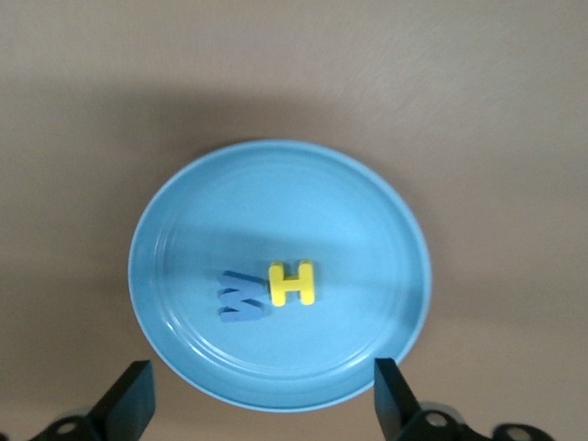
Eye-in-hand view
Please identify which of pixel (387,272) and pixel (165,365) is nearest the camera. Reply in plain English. The nearer one is pixel (387,272).
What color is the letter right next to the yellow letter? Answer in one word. Blue
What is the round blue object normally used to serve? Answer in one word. Food
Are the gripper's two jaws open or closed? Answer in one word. Open
